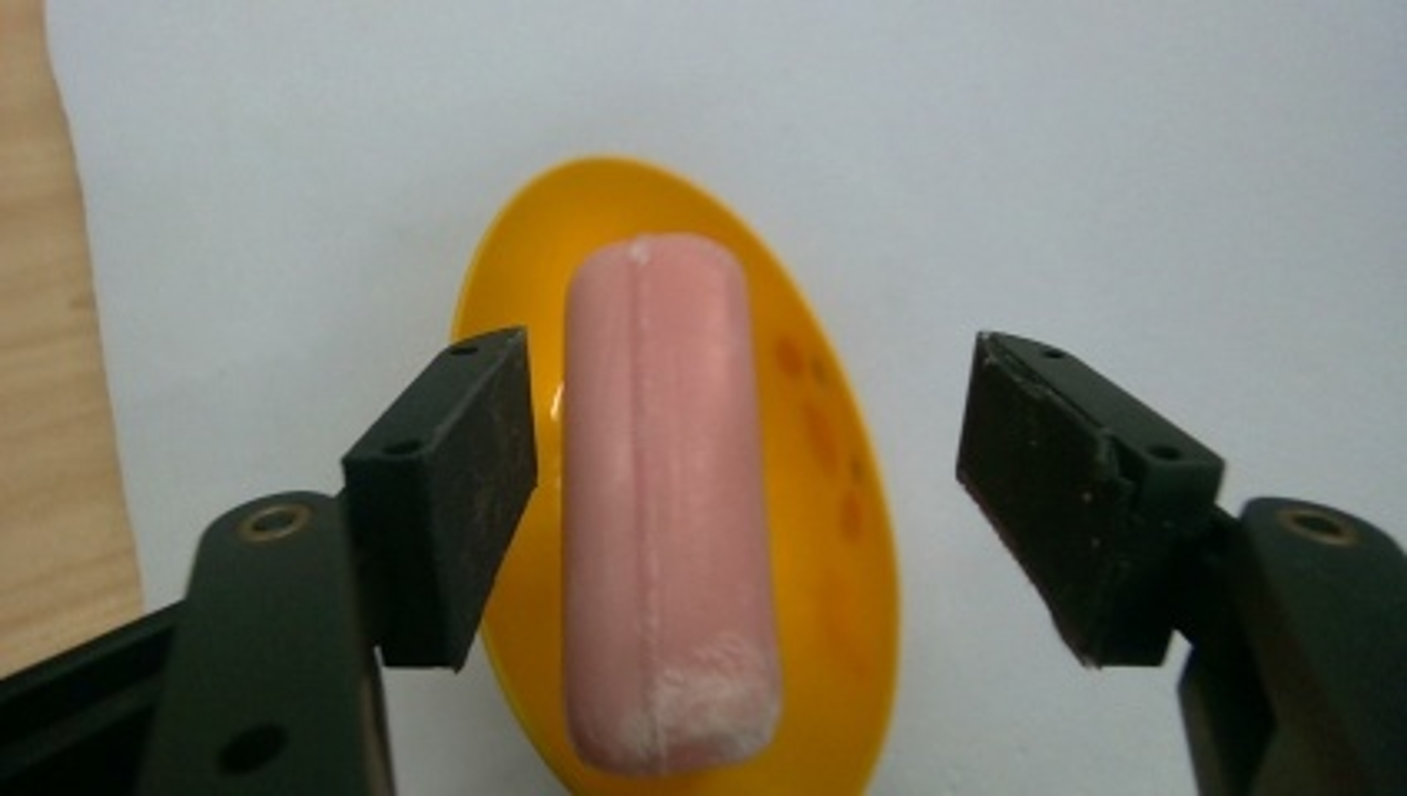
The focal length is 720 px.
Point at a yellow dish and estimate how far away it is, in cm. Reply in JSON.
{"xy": [602, 200], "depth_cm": 14.8}
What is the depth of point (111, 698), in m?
0.062
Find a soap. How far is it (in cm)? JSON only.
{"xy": [671, 668], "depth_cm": 9.0}
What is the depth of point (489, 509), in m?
0.087
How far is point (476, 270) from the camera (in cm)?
13.3
